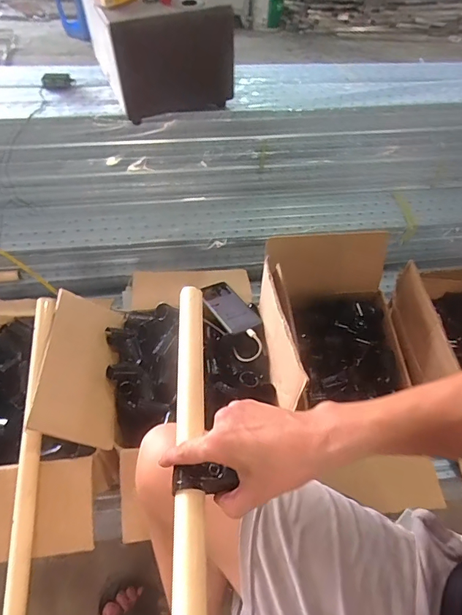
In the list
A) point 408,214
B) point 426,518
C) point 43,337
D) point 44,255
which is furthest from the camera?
point 408,214

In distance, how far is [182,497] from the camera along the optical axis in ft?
1.245

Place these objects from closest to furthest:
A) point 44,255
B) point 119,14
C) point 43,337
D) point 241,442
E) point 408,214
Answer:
point 241,442 → point 43,337 → point 119,14 → point 44,255 → point 408,214

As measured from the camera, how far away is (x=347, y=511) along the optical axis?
0.449m

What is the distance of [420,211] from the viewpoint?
1239 mm

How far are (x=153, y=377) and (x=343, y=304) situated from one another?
0.455m

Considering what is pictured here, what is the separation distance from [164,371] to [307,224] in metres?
0.628

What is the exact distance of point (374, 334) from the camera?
928mm

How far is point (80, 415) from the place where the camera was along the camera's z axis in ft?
2.218

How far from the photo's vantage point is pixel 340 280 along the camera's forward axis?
0.925 metres

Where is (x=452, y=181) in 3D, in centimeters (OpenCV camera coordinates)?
(67.8, -38.5, 130.7)

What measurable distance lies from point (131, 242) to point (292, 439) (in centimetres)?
86.9

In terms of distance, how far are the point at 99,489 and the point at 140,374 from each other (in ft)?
0.691

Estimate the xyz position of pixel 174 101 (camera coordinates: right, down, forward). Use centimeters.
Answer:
(-13.5, -49.1, 101.7)

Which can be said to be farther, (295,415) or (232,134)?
(232,134)

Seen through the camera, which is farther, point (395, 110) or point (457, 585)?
point (395, 110)

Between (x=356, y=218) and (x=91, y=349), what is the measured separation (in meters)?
0.821

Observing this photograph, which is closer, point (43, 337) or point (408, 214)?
point (43, 337)

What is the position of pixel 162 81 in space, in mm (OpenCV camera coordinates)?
(-155, -512, 968)

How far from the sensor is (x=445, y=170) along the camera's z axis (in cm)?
128.9

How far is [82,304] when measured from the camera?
825 mm

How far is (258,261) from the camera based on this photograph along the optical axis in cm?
121.0

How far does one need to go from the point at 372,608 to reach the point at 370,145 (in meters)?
1.124
